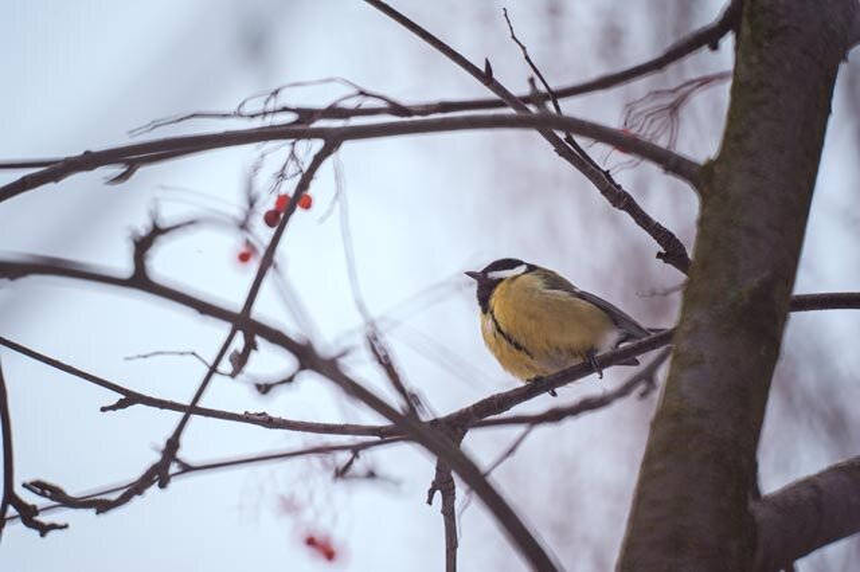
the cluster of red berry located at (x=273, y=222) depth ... 81.4 centimeters.
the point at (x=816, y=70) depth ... 64.1 centimeters.
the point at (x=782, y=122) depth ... 63.0 centimeters.
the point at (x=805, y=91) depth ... 63.6 centimeters.
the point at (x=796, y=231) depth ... 61.9 centimeters.
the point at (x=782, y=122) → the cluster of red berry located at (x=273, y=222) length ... 30.2 centimeters.
